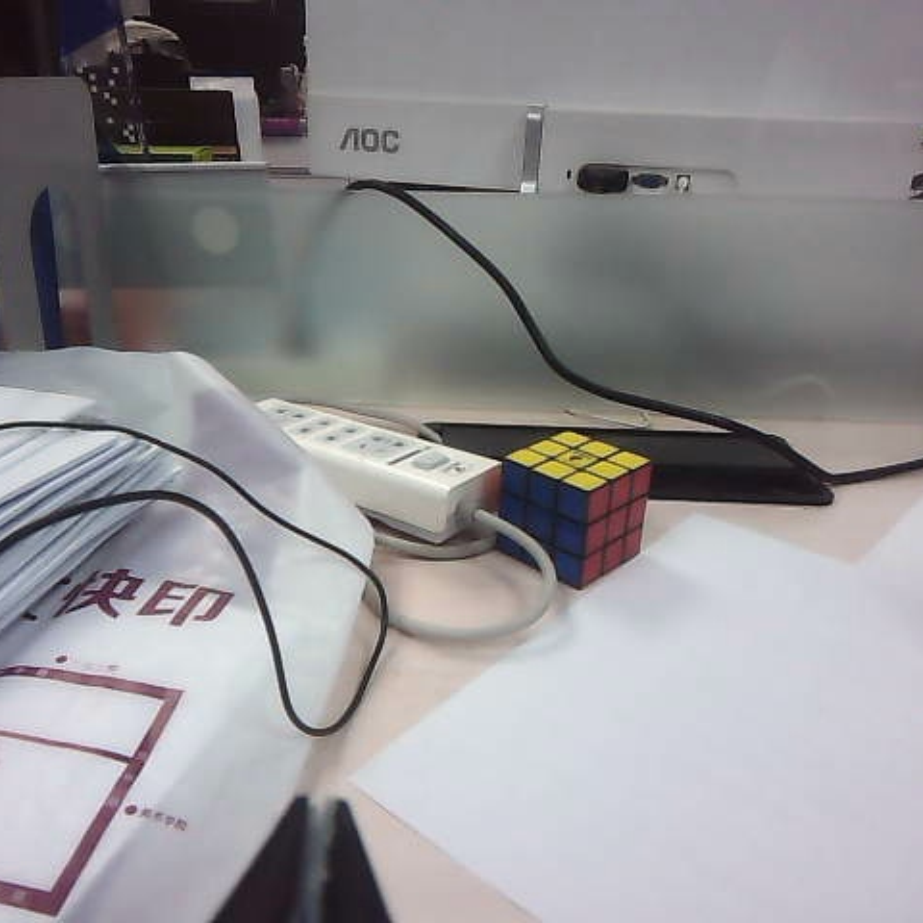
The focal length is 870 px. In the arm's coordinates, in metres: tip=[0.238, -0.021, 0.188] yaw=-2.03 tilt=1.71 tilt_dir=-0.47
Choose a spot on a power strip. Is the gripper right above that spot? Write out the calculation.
Power strip: pixel (374, 464)
Spot straight below the gripper: below the image
Error right in the image ≈ -0.013 m
Error up in the image ≈ 0.383 m
Image right, in the arm's axes = (cos(yaw), sin(yaw)) = (cos(-2.03), sin(-2.03)) = (-0.443, -0.896)
Image up, in the arm's axes = (-sin(yaw), cos(yaw)) = (0.896, -0.443)
Move = error right × image right + error up × image up = -0.013 × (-0.443, -0.896) + 0.383 × (0.896, -0.443) = (0.349, -0.158) m
New position = tip + move = (0.238, -0.021) + (0.349, -0.158) = (0.587, -0.179) m
Distance to move = √(0.349² + (-0.158)²) = 0.383 m
Lined up (within 0.02 m)? 0.383 ≥ 0.02, so no
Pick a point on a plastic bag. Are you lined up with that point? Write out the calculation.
Plastic bag: pixel (12, 641)
Spot straight below the gripper: below the image
Error right in the image ≈ -0.159 m
Error up in the image ≈ 0.239 m
Image right, in the arm's axes = (cos(yaw), sin(yaw)) = (cos(-2.03), sin(-2.03)) = (-0.443, -0.896)
Image up, in the arm's axes = (-sin(yaw), cos(yaw)) = (0.896, -0.443)
Move = error right × image right + error up × image up = -0.159 × (-0.443, -0.896) + 0.239 × (0.896, -0.443) = (0.285, 0.037) m
New position = tip + move = (0.238, -0.021) + (0.285, 0.037) = (0.523, 0.016) m
Distance to move = √(0.285² + 0.037²) = 0.287 m
Lined up (within 0.02 m)? 0.287 ≥ 0.02, so no
